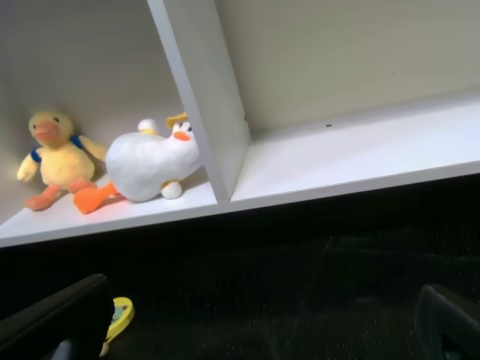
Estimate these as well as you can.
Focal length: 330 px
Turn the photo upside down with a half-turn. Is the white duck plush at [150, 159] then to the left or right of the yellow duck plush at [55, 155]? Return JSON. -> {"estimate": "left"}
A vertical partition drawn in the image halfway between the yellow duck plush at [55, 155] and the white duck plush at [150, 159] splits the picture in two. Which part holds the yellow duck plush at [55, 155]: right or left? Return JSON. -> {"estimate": "left"}
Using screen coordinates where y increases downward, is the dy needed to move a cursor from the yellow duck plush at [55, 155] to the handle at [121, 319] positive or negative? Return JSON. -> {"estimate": "positive"}
